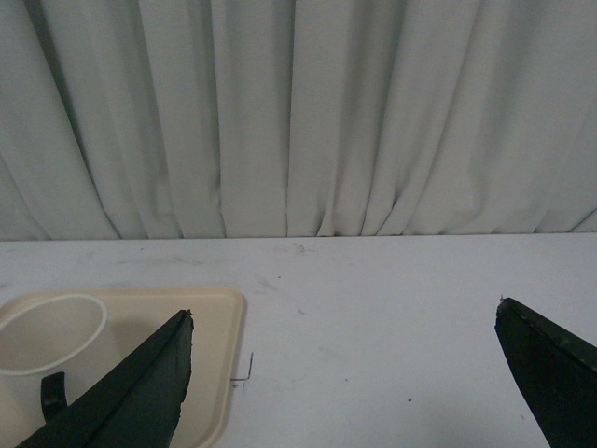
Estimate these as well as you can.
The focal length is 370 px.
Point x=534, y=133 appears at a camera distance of 0.52m.
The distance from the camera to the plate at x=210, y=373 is 0.40m.
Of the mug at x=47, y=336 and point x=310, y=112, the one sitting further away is point x=310, y=112.
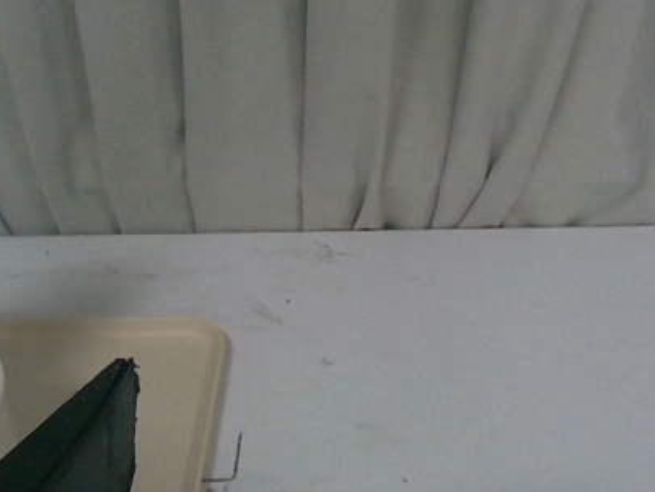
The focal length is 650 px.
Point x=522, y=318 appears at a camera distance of 0.53m.
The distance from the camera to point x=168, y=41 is 0.50m.
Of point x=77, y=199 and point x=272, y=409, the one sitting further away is point x=77, y=199.
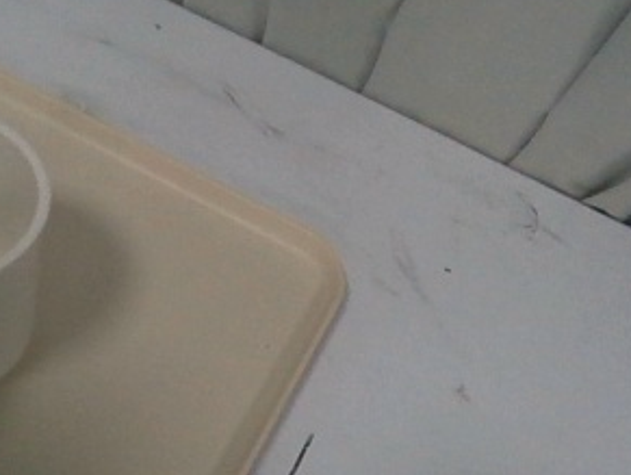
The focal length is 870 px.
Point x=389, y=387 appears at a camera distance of 0.42m.
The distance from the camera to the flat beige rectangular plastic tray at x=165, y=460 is 0.36m.
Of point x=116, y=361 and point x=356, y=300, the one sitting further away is point x=356, y=300.
